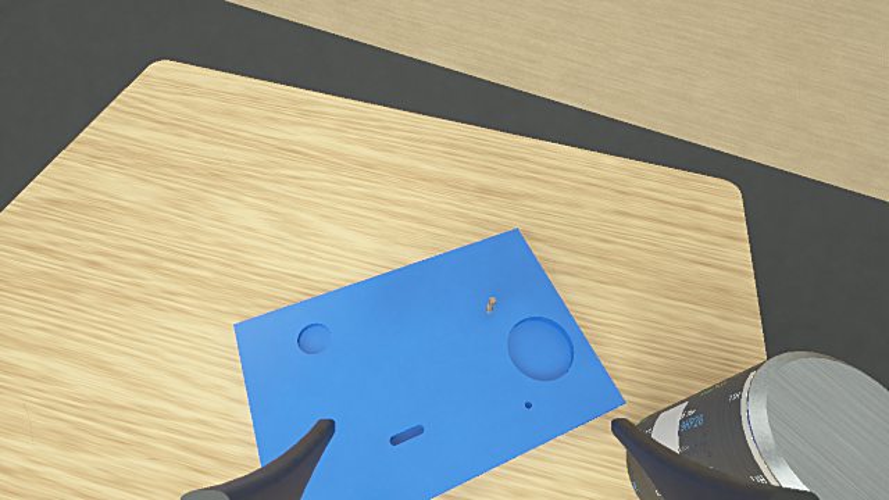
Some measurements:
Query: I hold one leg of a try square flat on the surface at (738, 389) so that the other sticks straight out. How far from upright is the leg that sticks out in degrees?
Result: 89°
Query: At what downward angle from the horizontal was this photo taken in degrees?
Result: 58°
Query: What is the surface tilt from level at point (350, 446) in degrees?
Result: 0°
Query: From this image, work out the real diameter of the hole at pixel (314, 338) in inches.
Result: 0.8 inches
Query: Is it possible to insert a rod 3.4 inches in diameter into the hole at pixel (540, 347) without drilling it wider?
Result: no
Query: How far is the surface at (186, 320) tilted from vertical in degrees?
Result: 90°
